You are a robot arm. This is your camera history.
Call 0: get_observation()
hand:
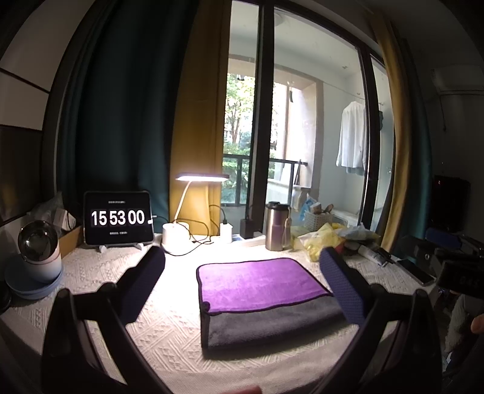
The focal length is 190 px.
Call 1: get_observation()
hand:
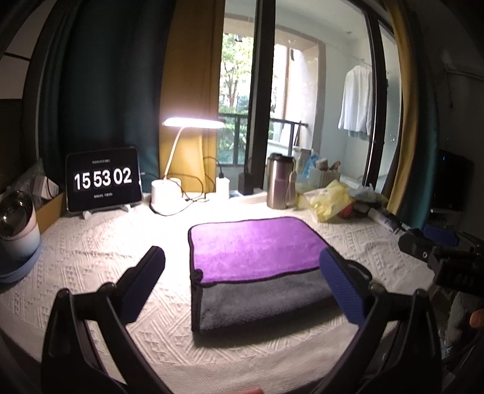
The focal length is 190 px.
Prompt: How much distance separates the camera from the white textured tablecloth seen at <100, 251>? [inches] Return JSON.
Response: {"value_in": 11.1}

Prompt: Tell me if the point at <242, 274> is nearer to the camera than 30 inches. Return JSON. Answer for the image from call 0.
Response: {"value": true}

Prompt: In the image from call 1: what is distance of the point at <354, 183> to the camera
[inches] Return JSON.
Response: {"value_in": 79.2}

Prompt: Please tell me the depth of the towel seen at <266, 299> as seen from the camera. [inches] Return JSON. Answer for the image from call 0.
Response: {"value_in": 14.1}

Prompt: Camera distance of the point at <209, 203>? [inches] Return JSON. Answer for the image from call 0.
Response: {"value_in": 25.2}

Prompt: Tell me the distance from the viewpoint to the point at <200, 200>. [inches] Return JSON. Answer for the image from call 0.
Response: {"value_in": 24.2}

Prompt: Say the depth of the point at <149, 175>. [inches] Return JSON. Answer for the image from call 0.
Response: {"value_in": 23.1}

